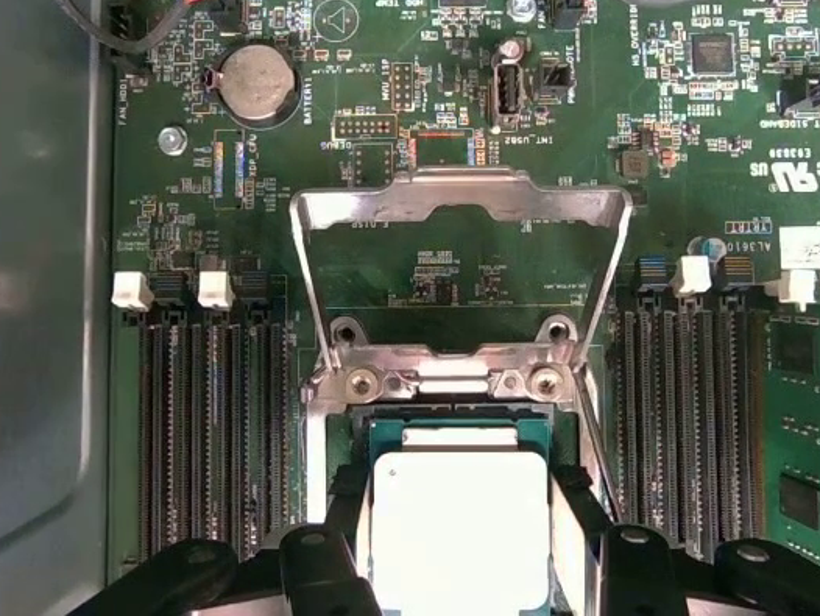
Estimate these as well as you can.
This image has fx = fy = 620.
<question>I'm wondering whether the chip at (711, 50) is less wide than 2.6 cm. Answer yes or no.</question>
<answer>Yes.</answer>
